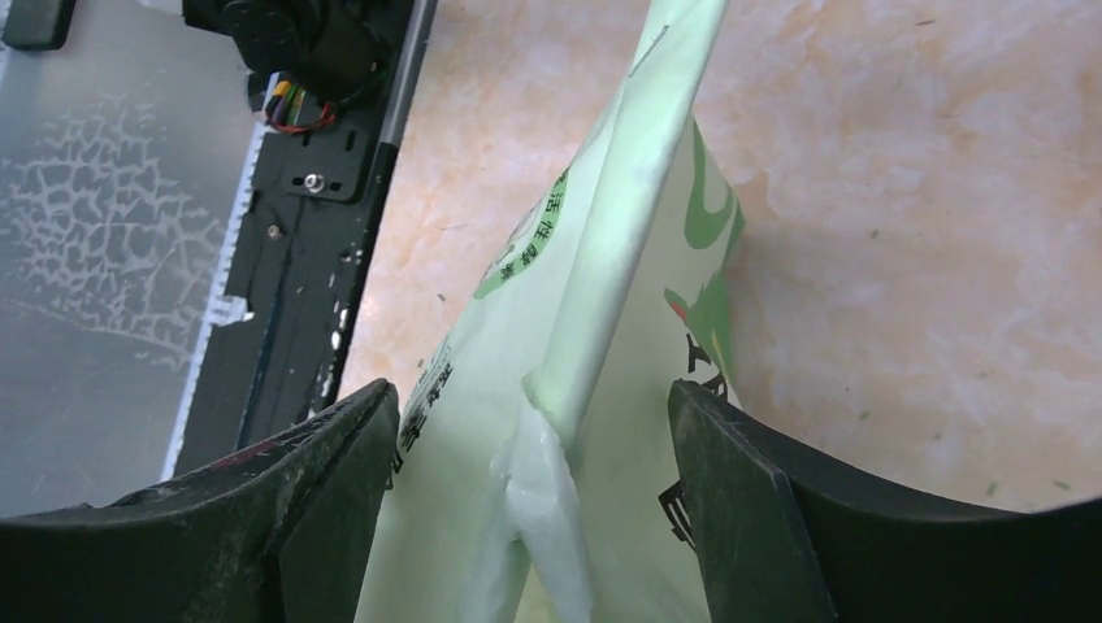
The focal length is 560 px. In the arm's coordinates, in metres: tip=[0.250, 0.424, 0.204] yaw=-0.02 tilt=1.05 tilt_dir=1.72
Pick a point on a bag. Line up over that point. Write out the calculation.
Bag: at (594, 321)
Going straight down, the gripper lands at: (536, 392)
Offset right in the image ≈ 0.022 m
Offset up in the image ≈ 0.014 m
Image right, in the arm's axes = (cos(yaw), sin(yaw)) = (cos(-0.02), sin(-0.02)) = (1.000, -0.020)
Image up, in the arm's axes = (-sin(yaw), cos(yaw)) = (0.020, 1.000)
Move = offset right * image right + offset up * image up = 0.022 * (1.000, -0.020) + 0.014 * (0.020, 1.000) = (0.022, 0.014) m
Goal = tip + move = (0.250, 0.424) + (0.022, 0.014) = (0.272, 0.438) m
Length of the move = sqrt(0.022^2 + 0.014^2) = 0.026 m
Lined up to begin with (within 0.02 m)? 0.026 >= 0.02, so no
